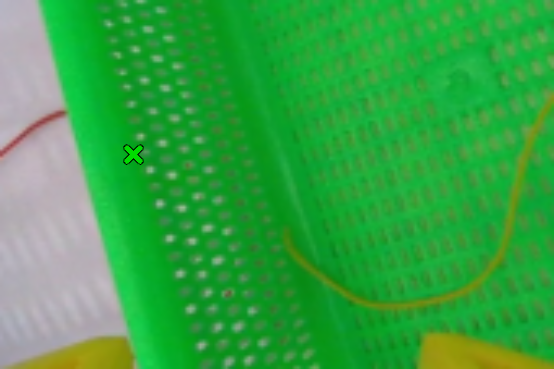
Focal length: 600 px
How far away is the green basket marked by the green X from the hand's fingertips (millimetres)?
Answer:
roughly 159 millimetres
